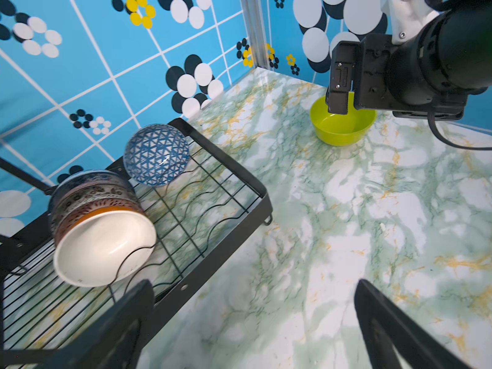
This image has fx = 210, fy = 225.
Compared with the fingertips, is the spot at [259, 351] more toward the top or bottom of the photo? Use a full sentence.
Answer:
The spot at [259, 351] is closer to the bottom edge than the fingertips.
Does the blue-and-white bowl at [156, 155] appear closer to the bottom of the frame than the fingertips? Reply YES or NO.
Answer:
NO.
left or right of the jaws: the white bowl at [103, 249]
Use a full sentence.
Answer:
To grasp the white bowl at [103, 249], the jaws have to slide left.
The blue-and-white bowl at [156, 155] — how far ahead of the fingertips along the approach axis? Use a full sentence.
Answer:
The remaining forward travel before the fingers are even with the blue-and-white bowl at [156, 155] is 310 mm.
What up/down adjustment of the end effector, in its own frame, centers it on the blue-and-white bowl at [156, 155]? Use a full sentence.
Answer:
The up/down offset of the blue-and-white bowl at [156, 155] from the tool axis, in the gripper's own frame, is 61 mm down.
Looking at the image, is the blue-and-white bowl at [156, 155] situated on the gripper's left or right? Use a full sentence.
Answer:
The blue-and-white bowl at [156, 155] is positioned to the gripper's left.
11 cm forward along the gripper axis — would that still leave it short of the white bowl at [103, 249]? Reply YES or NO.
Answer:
YES.
